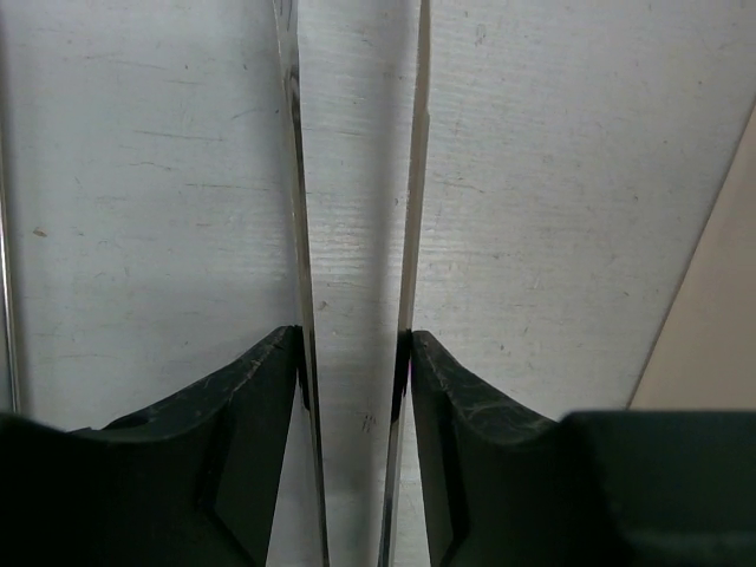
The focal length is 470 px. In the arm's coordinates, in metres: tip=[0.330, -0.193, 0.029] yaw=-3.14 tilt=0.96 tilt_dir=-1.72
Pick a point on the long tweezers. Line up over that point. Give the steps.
Long tweezers: pixel (414, 213)
Spot straight below the gripper: (344, 337)
Error right in the picture ≈ 0.025 m
Error up in the picture ≈ 0.045 m
Picture right, in the arm's axes = (cos(yaw), sin(yaw)) = (cos(-3.14), sin(-3.14)) = (-1.000, -0.002)
Picture up, in the arm's axes = (-sin(yaw), cos(yaw)) = (0.002, -1.000)
Move = error right × picture right + error up × picture up = 0.025 × (-1.000, -0.002) + 0.045 × (0.002, -1.000) = (-0.025, -0.045) m
Target = tip + move = (0.330, -0.193) + (-0.025, -0.045) = (0.305, -0.238) m
Distance to move = √((-0.025)² + (-0.045)²) = 0.051 m
Already lined up (within 0.02 m)? 0.051 ≥ 0.02, so no
